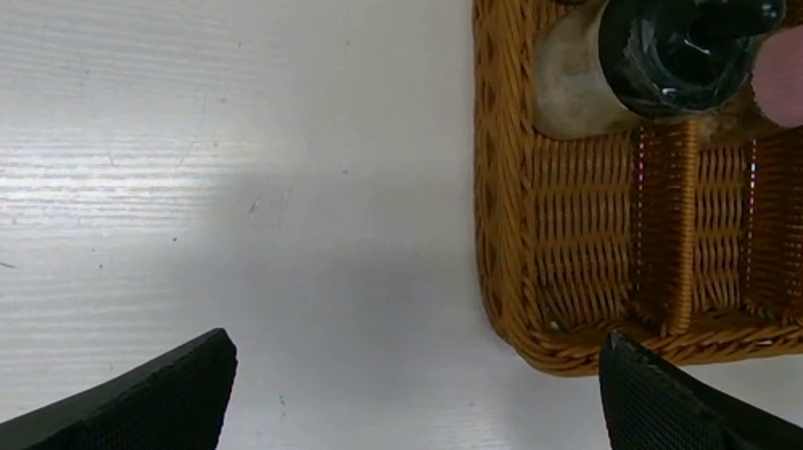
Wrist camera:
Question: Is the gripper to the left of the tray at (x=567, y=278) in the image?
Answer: Yes

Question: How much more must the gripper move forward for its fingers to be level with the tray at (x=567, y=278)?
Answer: Around 15 centimeters

